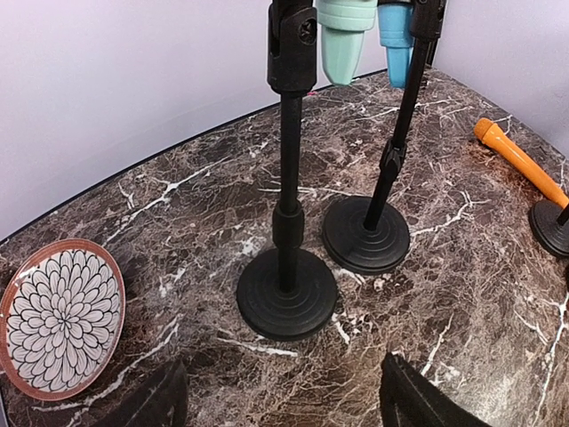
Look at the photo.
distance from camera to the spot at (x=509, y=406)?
Approximately 22.1 cm.
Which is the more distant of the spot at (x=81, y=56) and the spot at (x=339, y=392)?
The spot at (x=81, y=56).
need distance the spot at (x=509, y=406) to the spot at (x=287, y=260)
Approximately 30.5 cm.
